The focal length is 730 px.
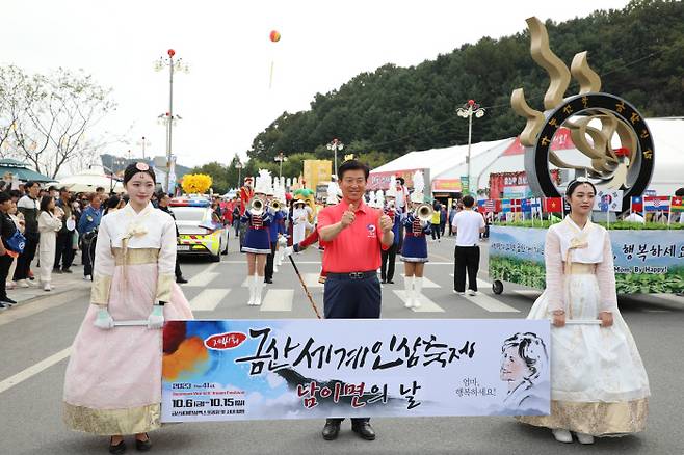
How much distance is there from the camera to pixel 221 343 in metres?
4.68

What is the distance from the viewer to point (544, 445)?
488 centimetres

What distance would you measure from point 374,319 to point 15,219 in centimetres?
953

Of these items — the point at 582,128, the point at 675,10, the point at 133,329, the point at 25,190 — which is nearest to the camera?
the point at 133,329

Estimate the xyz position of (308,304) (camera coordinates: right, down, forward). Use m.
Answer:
(-0.55, 1.25, 11.75)

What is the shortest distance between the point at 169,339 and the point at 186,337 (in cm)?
11

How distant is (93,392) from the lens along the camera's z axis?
4539mm

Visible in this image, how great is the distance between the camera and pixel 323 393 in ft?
15.6

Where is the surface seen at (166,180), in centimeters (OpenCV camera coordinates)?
(-985, -266, 4084)

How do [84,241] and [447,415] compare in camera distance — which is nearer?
[447,415]

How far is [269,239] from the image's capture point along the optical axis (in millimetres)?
12359

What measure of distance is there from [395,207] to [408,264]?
7.24 feet

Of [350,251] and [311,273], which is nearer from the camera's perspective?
[350,251]

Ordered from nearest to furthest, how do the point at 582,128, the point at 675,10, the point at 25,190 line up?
the point at 582,128
the point at 25,190
the point at 675,10

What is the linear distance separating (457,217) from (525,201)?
1.41 metres

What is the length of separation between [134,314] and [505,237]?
9699 mm

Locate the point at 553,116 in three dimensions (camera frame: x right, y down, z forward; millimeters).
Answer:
(4008, -2097, 13766)

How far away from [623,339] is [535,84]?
73.1 metres

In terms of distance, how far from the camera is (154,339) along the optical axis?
465cm

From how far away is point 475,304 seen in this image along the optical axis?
12.1m

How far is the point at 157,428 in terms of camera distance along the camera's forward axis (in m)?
4.76

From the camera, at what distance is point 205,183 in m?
77.8

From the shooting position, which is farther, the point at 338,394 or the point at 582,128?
the point at 582,128
